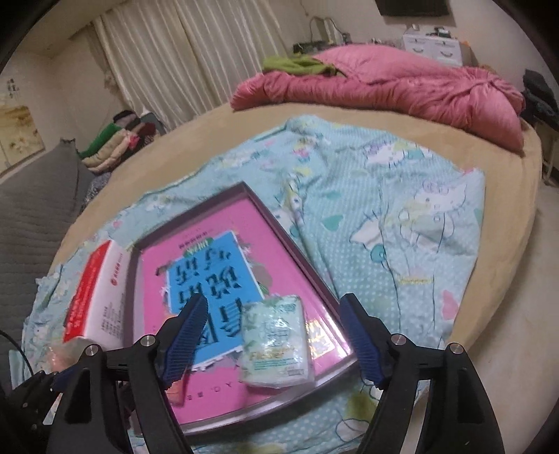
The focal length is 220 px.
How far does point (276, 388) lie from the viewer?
14.7 cm

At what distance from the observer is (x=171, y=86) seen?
1.923 m

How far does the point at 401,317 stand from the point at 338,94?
66.5 centimetres

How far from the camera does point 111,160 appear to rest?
4.541 ft

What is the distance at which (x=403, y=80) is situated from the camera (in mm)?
399

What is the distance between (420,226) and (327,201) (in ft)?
0.422

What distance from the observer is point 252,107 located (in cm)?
93.1

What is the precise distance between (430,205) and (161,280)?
1.226 feet

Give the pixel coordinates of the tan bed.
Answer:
(496, 244)

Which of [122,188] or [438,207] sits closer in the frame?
[438,207]

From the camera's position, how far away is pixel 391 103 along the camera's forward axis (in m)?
0.441

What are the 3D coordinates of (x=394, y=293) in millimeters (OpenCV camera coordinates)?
(108, 49, 169)

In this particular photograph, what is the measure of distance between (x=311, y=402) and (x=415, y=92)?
651mm

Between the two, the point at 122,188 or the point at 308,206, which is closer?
the point at 308,206

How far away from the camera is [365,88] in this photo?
481mm

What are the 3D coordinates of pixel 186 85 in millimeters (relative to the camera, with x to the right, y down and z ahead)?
(-1104, -1913, 2007)

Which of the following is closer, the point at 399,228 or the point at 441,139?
the point at 399,228

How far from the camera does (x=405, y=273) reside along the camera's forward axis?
0.176 m
